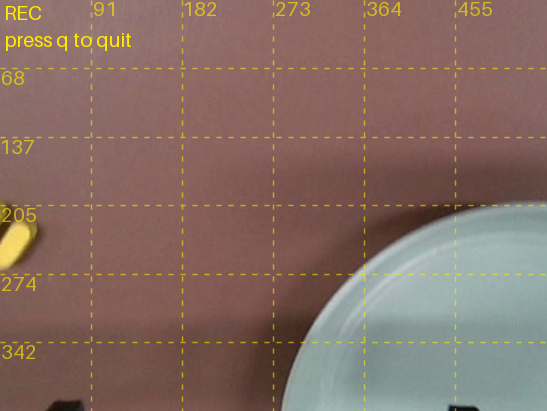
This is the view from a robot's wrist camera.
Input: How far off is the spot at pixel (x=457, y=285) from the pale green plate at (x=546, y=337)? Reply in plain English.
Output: Somewhere around 4.9 centimeters.
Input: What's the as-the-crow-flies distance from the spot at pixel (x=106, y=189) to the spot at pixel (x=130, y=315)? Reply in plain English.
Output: Best guess: 5.6 centimeters.
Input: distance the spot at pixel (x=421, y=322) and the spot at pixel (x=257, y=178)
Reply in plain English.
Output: Roughly 9.4 centimeters.
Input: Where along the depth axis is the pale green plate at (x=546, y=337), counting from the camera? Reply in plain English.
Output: 26.5 centimeters or so.
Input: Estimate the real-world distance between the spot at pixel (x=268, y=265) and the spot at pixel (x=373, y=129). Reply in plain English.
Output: My estimate is 7.4 centimeters.
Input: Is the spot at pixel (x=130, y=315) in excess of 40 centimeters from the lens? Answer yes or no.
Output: No
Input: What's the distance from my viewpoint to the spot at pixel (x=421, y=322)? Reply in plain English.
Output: 26.4 centimeters from the camera.
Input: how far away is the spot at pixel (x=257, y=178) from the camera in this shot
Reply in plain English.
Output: Somewhere near 26.0 centimeters.
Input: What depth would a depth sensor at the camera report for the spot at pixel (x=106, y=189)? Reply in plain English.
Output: That's 26.3 centimeters.
